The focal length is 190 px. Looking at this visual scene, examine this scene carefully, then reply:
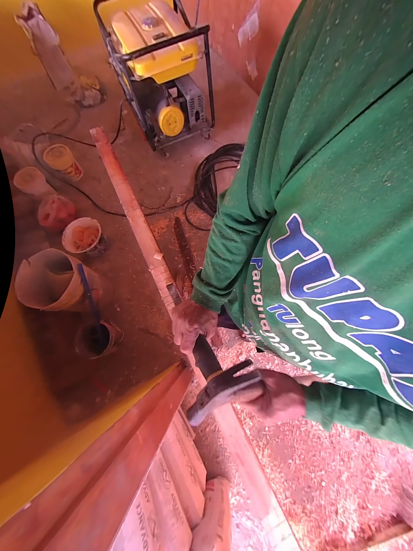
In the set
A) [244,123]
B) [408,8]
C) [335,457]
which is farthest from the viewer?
[244,123]

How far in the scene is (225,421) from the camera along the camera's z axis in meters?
0.396

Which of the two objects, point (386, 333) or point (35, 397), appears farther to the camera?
point (35, 397)

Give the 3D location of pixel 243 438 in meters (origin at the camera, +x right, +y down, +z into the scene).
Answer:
(0.076, 0.339, 0.387)

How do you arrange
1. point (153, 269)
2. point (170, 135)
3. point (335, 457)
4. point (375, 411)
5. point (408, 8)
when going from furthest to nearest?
1. point (170, 135)
2. point (335, 457)
3. point (153, 269)
4. point (375, 411)
5. point (408, 8)

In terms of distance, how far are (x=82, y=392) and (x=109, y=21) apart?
7.648 ft

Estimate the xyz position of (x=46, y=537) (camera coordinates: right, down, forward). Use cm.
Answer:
(-17.3, 28.3, 20.2)

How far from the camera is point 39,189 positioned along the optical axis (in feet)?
4.691

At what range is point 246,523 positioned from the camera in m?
1.020

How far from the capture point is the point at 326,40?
0.102 m

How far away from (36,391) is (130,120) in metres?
2.272

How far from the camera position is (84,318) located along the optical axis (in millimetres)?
1170

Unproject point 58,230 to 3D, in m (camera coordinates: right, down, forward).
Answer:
(-1.049, -0.321, 1.318)

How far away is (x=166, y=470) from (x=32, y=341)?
3.712ft

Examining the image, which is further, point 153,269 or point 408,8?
point 153,269

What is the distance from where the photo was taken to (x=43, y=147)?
146.0 centimetres

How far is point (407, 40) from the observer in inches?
3.27

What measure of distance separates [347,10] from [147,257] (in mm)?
463

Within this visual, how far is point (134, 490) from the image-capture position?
333 millimetres

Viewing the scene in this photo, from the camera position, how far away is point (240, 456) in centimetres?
38.0

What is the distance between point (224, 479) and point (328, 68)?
5.247 feet

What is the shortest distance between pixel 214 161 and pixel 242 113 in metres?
0.551

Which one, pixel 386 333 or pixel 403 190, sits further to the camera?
pixel 386 333
